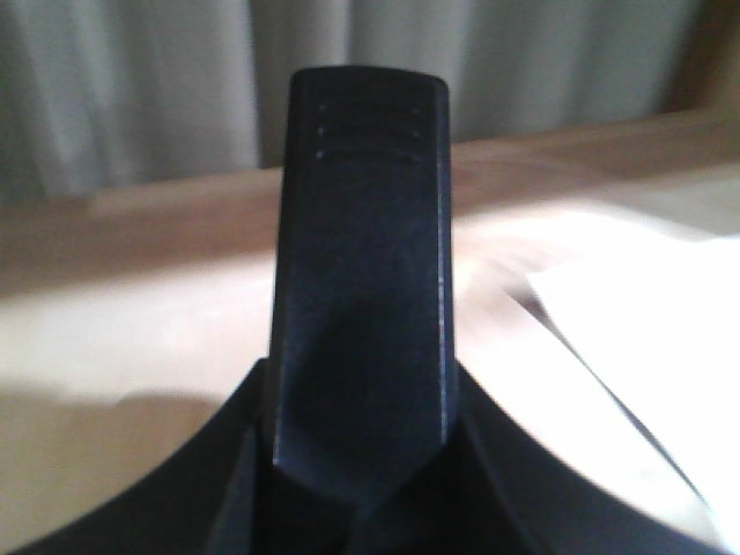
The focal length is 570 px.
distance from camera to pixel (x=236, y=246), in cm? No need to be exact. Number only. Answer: 34
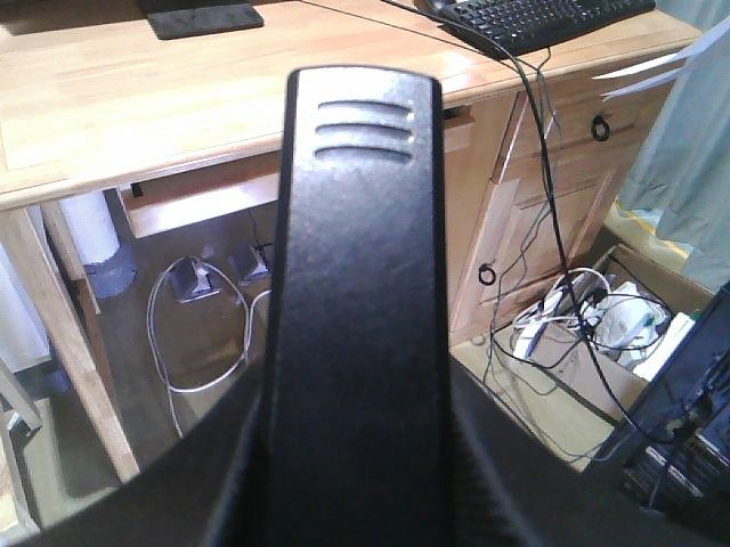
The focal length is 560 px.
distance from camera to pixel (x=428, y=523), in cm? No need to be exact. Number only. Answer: 8
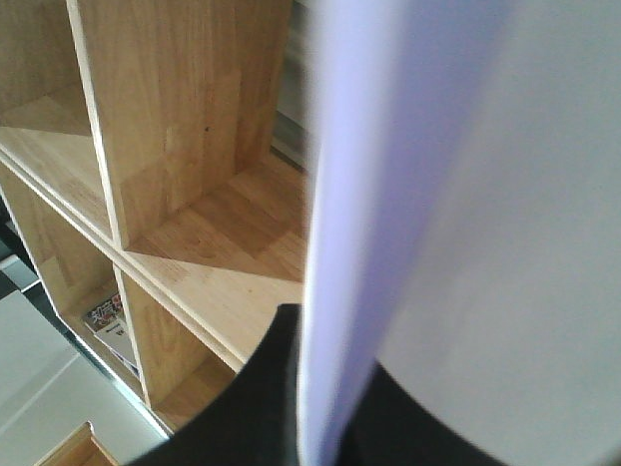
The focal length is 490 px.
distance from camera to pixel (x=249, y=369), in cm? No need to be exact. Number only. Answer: 8
